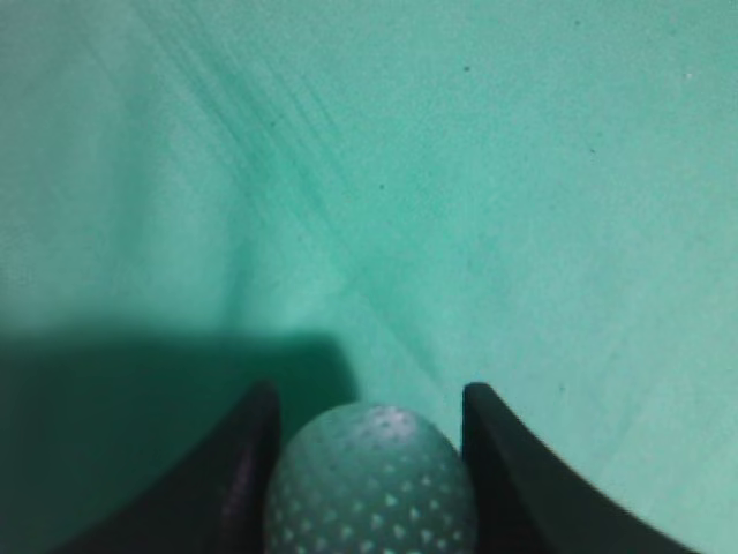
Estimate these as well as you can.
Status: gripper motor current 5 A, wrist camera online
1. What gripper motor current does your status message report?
5 A
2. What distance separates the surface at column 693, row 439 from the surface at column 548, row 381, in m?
Around 0.044 metres
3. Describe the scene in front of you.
A green surface with faint creases and a few small dark specks fills most of the view. At the bottom edge are two dark, blurry gripper fingers with a rounded, green-tinted shape covered in pale dots between them. A dark shadow falls across the lower left.
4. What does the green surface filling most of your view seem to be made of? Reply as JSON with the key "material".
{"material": "fabric or plastic sheeting"}
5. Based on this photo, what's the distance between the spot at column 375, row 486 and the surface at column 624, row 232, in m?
Around 0.119 metres
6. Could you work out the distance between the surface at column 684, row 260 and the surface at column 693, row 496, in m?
Around 0.068 metres
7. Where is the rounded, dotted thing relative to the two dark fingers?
Between the two dark fingers
